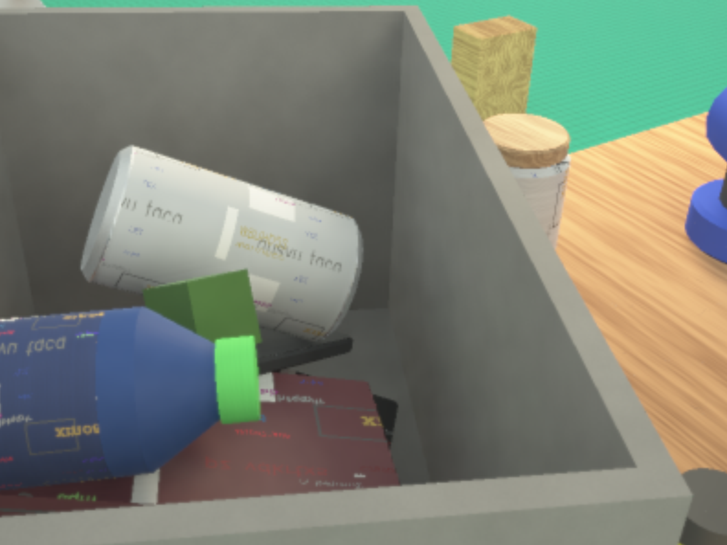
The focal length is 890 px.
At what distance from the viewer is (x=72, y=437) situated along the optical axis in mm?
292

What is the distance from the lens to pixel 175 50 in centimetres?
51.5

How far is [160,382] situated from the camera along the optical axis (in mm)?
298

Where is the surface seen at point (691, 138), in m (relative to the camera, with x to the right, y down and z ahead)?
(0.334, -0.136, 0.898)

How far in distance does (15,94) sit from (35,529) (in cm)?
37.8

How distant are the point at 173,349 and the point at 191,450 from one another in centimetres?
6.3

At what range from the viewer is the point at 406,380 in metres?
0.573

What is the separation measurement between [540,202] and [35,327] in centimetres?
43.4

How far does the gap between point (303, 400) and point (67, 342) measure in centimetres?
13.0

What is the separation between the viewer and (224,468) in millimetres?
345

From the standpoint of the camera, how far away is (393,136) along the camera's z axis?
0.563 metres

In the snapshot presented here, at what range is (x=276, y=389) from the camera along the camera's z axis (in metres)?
0.405

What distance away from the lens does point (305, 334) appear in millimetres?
442

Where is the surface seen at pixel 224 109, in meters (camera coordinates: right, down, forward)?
(-0.084, -0.099, 0.539)

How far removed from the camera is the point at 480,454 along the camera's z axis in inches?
15.18

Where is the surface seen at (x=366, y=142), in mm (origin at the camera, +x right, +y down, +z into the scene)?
(2, -83, 563)
